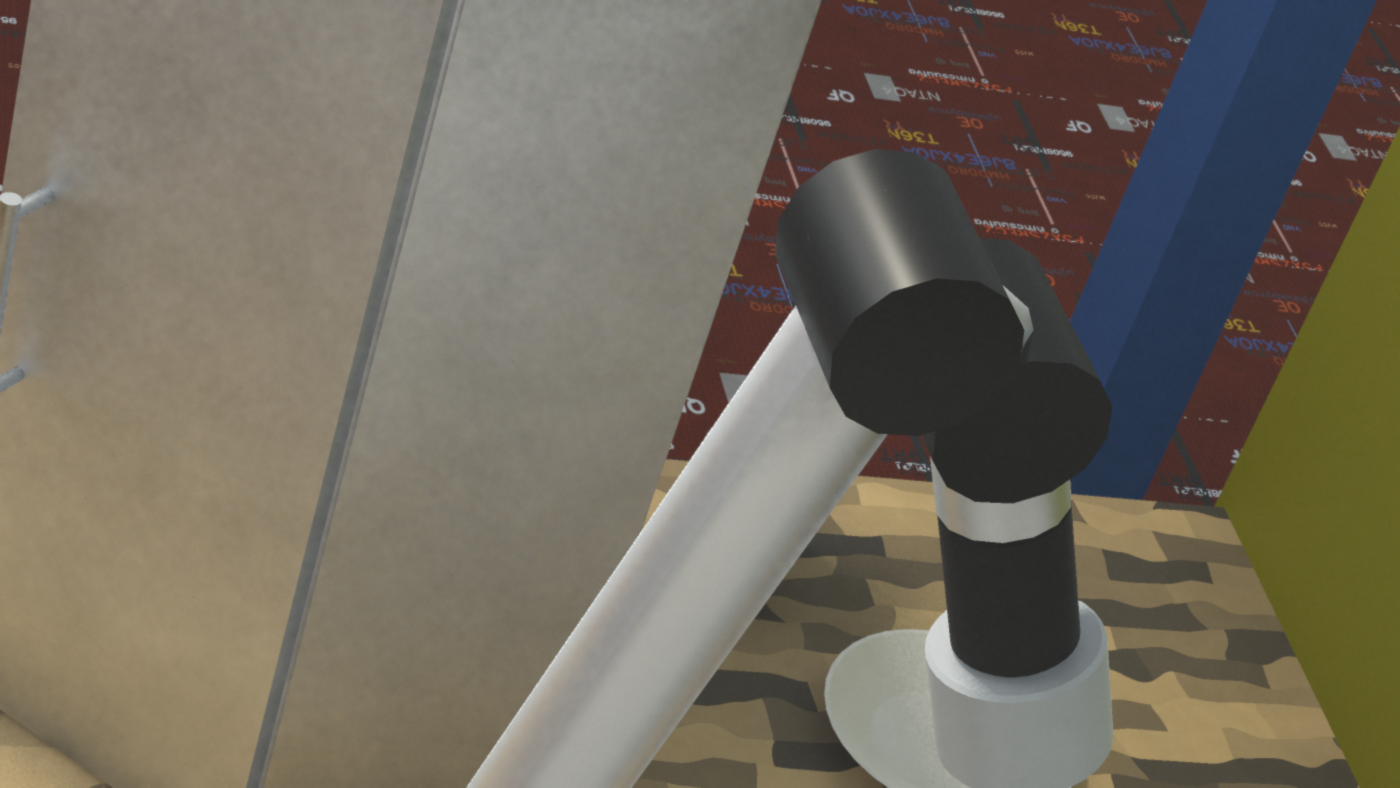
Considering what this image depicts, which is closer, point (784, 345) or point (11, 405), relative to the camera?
point (784, 345)

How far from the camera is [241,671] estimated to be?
1.57m

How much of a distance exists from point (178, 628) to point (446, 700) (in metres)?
0.15

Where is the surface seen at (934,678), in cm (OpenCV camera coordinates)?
(10.6, 12.9, 133.3)

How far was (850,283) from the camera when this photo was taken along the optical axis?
1.12 m

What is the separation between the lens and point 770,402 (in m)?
1.17

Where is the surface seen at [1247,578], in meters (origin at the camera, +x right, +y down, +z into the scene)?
(0.395, 0.133, 2.122)

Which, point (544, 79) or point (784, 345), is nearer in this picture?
point (784, 345)

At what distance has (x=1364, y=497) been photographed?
6.554 ft

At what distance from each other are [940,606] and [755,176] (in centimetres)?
64.1

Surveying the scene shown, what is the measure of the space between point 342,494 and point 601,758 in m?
0.29

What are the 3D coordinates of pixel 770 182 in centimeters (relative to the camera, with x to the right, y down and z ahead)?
(9.4, -28.2, 392.1)

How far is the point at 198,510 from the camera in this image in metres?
1.53

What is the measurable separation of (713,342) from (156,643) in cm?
203.4

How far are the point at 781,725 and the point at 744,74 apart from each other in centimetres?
60.0

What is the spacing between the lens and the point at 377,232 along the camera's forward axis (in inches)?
54.73

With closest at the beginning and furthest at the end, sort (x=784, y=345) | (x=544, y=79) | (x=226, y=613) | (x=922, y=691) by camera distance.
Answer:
1. (x=784, y=345)
2. (x=544, y=79)
3. (x=226, y=613)
4. (x=922, y=691)

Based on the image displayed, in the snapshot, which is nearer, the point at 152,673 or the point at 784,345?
the point at 784,345

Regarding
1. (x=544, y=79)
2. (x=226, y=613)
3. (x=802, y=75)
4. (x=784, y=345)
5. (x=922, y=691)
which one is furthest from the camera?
(x=802, y=75)

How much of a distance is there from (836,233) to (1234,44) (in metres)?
1.75

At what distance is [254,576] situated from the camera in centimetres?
153.4

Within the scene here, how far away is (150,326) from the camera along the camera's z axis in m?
1.50

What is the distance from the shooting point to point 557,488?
1.53 meters
